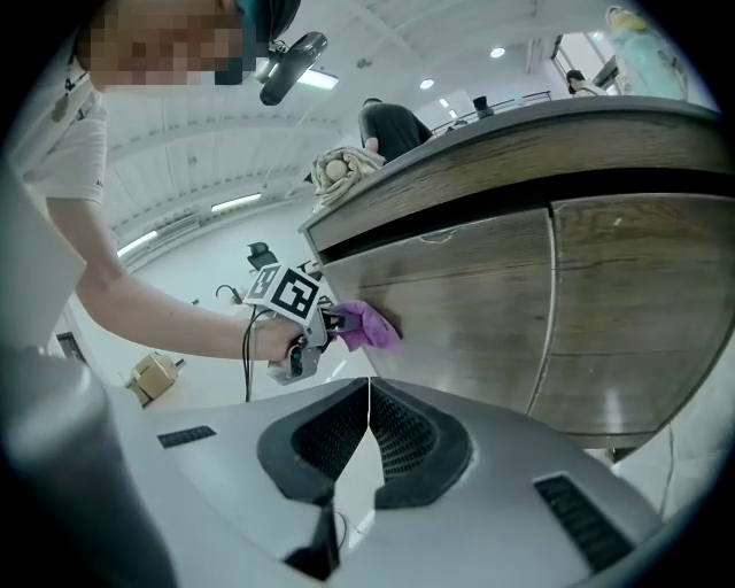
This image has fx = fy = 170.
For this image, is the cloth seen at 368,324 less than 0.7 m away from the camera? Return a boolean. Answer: true
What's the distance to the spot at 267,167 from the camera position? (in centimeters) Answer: That's 290 cm.
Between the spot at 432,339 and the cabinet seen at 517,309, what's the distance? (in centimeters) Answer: roughly 14 cm
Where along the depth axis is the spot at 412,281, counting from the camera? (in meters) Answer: Depth: 0.25 m.
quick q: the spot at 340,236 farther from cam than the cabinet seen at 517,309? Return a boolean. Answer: true
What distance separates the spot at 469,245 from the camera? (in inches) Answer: Somewhere near 7 in.
